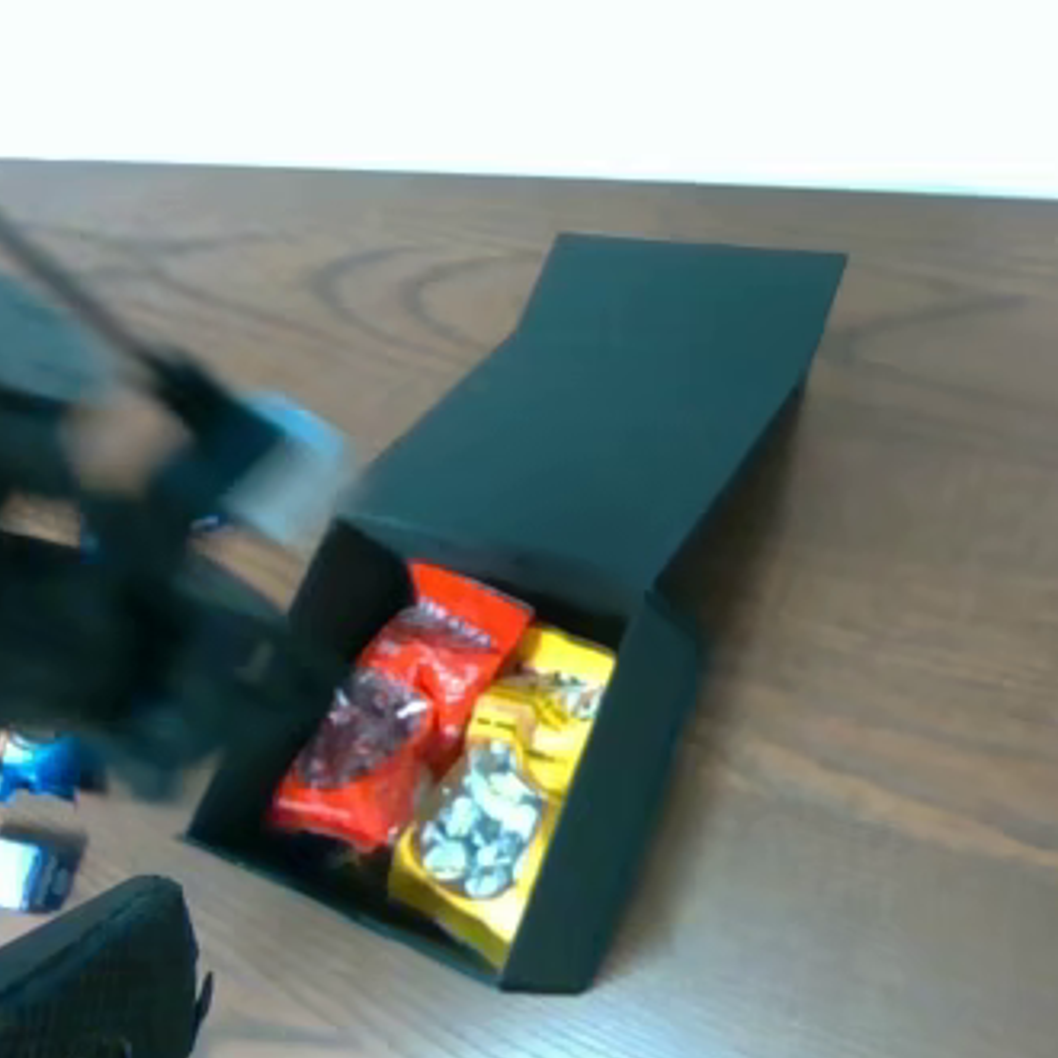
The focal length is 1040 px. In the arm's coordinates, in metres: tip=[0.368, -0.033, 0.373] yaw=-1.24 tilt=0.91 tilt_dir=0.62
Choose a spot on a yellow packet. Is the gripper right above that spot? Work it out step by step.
Yellow packet: pixel (472, 848)
Spot straight below the gripper: (1012, 1025)
Offset right in the image ~ -0.222 m
Offset up in the image ~ 0.072 m
Image right, in the arm's axes = (cos(yaw), sin(yaw)) = (cos(-1.24), sin(-1.24)) = (0.325, -0.946)
Image up, in the arm's axes = (-sin(yaw), cos(yaw)) = (0.946, 0.325)
Move = offset right * image right + offset up * image up = -0.222 * (0.325, -0.946) + 0.072 * (0.946, 0.325) = (-0.004, 0.233) m
New position = tip + move = (0.368, -0.033) + (-0.004, 0.233) = (0.364, 0.200) m
Distance to move = sqrt((-0.004)**2 + 0.233**2) = 0.233 m
Lined up (within 0.02 m)? 0.233 >= 0.02, so no
